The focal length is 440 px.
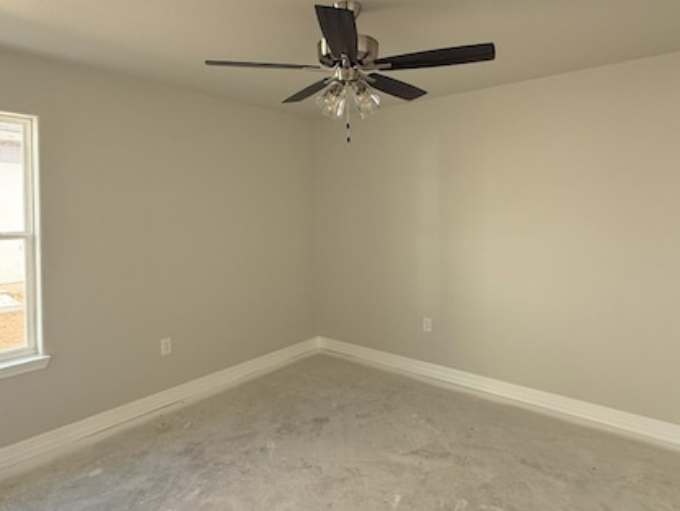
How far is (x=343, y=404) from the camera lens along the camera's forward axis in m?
3.47

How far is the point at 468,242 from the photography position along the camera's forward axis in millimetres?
3679

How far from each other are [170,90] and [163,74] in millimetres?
293

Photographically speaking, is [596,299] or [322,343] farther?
[322,343]

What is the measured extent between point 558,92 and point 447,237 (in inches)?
54.8

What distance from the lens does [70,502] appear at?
233 cm

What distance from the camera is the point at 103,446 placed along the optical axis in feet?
9.40

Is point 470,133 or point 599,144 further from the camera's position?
point 470,133

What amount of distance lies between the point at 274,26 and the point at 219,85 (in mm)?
1239

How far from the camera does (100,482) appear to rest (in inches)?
98.3

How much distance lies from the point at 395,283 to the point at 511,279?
1.05 metres

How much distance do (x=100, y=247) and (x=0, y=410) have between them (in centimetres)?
108

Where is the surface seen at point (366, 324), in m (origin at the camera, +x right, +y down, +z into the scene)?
(0.25, 0.65, 4.39)

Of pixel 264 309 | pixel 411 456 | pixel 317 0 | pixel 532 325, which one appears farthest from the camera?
pixel 264 309

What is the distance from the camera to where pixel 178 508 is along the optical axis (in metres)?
2.29

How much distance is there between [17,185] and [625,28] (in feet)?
12.0

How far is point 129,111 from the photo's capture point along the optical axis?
304 centimetres

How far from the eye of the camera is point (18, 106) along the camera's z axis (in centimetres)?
253

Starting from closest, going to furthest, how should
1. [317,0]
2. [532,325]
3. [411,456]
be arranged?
[317,0], [411,456], [532,325]

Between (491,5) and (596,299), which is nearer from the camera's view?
(491,5)

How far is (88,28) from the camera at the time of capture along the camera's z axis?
2182mm

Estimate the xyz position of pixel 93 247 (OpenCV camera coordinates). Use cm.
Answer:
(-168, -7, 296)

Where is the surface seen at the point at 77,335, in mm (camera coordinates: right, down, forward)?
(-1738, 513, 2935)
